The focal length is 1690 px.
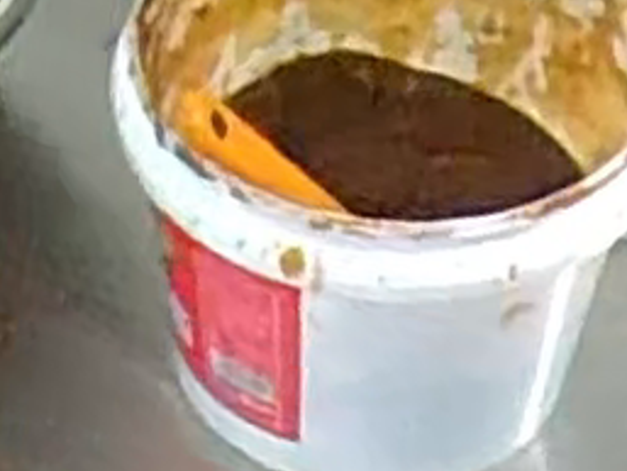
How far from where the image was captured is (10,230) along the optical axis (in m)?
0.717

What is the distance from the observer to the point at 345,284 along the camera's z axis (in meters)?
0.534

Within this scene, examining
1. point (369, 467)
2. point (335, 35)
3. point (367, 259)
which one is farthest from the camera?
point (335, 35)

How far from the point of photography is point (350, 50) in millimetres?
699

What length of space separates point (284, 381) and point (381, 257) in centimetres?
8.6

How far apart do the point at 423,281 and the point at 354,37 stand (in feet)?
0.619

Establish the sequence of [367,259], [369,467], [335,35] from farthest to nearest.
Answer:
[335,35]
[369,467]
[367,259]

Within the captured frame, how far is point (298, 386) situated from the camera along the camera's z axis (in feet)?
1.947

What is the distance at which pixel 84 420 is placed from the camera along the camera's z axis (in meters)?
0.668

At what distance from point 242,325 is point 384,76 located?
6.48 inches

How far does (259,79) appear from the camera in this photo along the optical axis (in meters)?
0.676

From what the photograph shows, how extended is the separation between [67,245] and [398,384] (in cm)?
20.8

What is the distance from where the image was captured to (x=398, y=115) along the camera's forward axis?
677 millimetres

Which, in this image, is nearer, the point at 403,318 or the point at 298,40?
the point at 403,318

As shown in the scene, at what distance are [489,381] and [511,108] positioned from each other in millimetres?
143

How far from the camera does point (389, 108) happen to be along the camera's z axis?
67.9cm

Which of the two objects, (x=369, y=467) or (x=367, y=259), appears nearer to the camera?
(x=367, y=259)

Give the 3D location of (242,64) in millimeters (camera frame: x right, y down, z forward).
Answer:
(-28, -68, 670)

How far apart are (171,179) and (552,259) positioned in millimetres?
124

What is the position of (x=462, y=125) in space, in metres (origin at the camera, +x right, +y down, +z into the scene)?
(0.060, -0.044, 0.680)

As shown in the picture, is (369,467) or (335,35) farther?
(335,35)

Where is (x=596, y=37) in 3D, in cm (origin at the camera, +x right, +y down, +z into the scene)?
(10.7, -7.5, 64.2)

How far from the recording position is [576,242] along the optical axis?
0.540 m
